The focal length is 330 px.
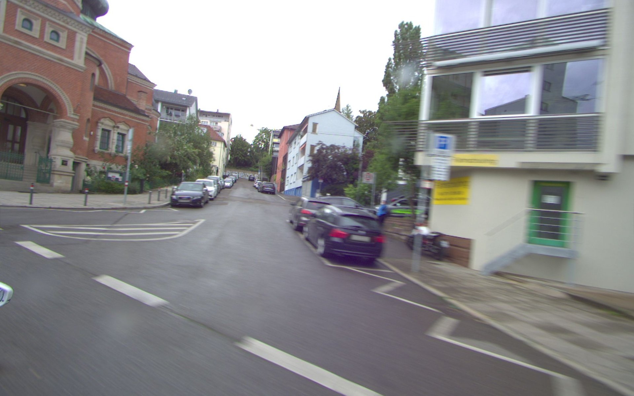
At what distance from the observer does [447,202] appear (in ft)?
38.0

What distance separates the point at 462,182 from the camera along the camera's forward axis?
1092 centimetres

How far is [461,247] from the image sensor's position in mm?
10755

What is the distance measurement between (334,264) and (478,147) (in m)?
5.73

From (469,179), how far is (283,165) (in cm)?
5257

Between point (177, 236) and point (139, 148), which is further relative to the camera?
point (139, 148)

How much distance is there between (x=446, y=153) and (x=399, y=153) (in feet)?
23.1

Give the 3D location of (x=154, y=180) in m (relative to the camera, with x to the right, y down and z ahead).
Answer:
(-13.18, -2.06, 26.11)

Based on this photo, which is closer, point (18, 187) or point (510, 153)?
point (510, 153)

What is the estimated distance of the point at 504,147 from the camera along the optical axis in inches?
381

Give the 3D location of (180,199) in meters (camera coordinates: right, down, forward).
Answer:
(-7.75, -0.39, 18.33)

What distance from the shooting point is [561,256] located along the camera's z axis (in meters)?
8.43

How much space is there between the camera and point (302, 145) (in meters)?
44.3

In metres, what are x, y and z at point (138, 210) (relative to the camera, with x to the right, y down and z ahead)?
(-8.49, 0.17, 15.41)

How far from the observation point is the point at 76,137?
2249 cm

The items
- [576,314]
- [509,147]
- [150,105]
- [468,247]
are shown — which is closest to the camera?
[576,314]

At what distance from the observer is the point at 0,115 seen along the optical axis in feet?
68.0

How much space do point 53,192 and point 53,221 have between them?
13637mm

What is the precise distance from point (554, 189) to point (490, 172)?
70.0 inches

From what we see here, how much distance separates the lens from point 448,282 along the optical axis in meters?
7.91

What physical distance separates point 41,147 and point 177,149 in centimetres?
986

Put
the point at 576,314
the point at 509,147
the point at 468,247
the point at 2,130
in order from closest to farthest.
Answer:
the point at 576,314, the point at 509,147, the point at 468,247, the point at 2,130
